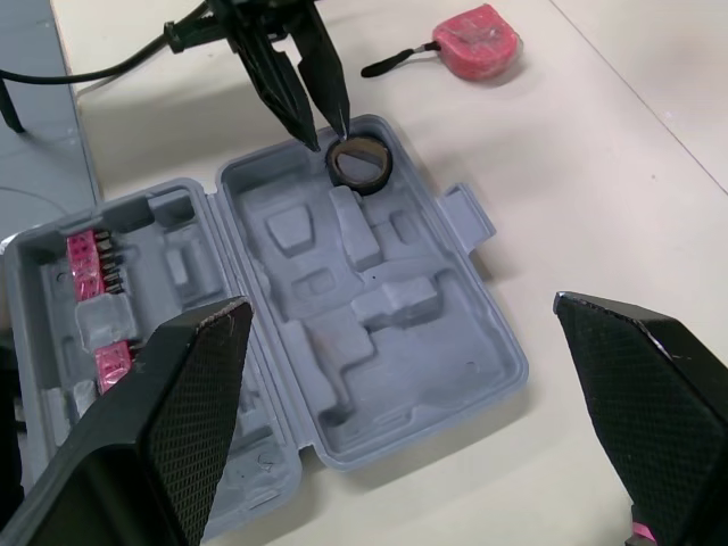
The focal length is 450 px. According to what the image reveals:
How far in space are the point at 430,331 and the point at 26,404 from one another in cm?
21.9

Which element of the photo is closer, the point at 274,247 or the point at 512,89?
the point at 274,247

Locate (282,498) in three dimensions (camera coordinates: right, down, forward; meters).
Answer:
(-0.040, 0.106, 0.205)

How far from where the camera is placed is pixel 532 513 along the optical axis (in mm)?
219

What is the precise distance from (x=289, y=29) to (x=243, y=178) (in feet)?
0.306

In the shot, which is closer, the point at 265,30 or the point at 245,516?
the point at 245,516

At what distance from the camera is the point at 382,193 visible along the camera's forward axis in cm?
28.9

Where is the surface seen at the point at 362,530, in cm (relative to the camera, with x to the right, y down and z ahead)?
(-0.3, 12.7, 21.6)

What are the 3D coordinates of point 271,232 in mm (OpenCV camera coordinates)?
(-60, -24, 279)

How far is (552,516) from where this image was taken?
0.219 meters

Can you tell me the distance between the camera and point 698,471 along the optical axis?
61mm

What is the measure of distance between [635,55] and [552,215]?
0.177 m

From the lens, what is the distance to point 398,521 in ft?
0.714

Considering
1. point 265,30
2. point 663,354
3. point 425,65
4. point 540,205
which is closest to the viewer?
point 663,354

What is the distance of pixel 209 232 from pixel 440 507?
0.199 meters

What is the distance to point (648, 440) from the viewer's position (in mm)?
71

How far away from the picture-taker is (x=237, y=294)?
9.87 inches

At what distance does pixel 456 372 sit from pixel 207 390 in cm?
18.9

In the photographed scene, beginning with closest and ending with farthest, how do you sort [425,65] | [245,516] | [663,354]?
1. [663,354]
2. [245,516]
3. [425,65]

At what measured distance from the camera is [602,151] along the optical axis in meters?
0.313

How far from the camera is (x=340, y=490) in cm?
22.3

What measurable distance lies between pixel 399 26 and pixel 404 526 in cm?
35.7

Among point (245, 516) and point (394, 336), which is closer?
point (245, 516)
